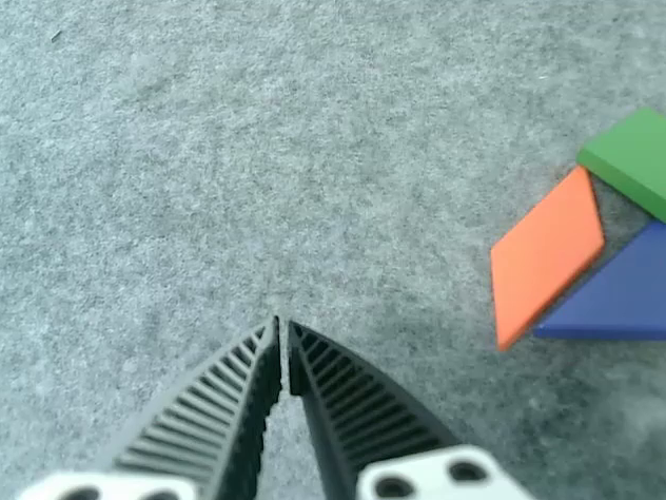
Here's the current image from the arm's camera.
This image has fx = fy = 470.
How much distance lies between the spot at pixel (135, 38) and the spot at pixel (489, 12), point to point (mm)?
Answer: The distance separating the spot at pixel (135, 38) and the spot at pixel (489, 12) is roughly 187 mm.
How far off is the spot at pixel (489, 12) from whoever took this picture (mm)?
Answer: The depth of the spot at pixel (489, 12) is 228 mm.
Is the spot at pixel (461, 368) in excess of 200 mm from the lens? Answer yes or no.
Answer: no
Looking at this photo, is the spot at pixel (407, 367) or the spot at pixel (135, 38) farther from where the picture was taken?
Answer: In terms of distance to the camera, between the spot at pixel (407, 367) and the spot at pixel (135, 38) the larger belongs to the spot at pixel (135, 38).
